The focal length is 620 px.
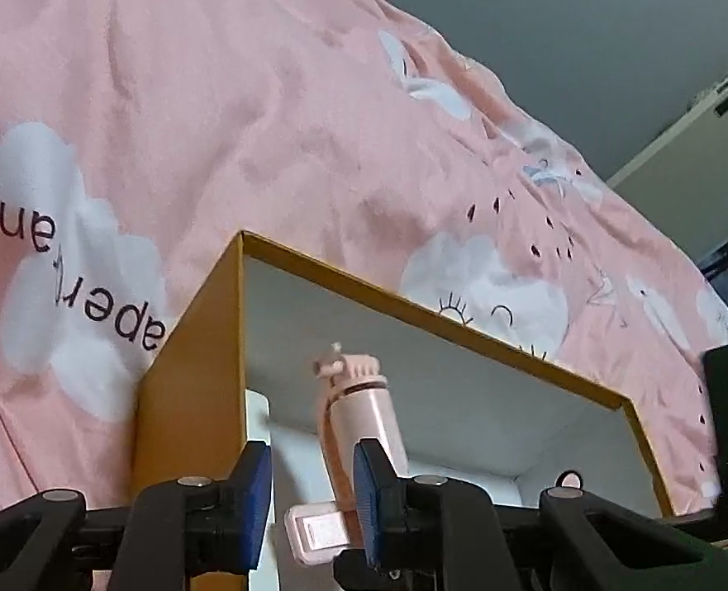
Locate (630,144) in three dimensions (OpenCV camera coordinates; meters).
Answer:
(0.981, -0.554, 2.065)

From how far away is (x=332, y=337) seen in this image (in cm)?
30.6

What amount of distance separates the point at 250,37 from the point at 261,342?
22.7 cm

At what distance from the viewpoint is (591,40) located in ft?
5.967

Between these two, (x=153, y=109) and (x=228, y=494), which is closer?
(x=228, y=494)

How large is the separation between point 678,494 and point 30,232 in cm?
70.2

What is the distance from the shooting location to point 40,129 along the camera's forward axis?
0.243 meters

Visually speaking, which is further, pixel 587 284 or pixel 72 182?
pixel 587 284

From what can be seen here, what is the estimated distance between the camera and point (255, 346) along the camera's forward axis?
0.303 meters

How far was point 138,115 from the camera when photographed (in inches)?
12.03

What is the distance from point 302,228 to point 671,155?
1.966 meters

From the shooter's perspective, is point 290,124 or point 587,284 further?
point 587,284

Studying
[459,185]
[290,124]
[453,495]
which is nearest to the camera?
[453,495]

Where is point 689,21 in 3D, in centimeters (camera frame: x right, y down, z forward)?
(112.1, -92.7, 173.5)

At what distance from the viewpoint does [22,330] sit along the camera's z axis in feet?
0.787

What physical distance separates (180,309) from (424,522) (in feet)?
0.806

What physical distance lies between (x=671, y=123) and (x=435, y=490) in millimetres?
2295

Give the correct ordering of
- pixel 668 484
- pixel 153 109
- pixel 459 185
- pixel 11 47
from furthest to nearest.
1. pixel 668 484
2. pixel 459 185
3. pixel 153 109
4. pixel 11 47

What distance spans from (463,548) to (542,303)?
49.4 cm

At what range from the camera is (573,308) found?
0.591 m

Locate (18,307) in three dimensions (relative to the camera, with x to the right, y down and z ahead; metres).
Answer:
(-0.150, 0.005, 0.239)

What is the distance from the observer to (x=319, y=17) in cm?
60.9

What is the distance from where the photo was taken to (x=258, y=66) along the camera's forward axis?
0.390m
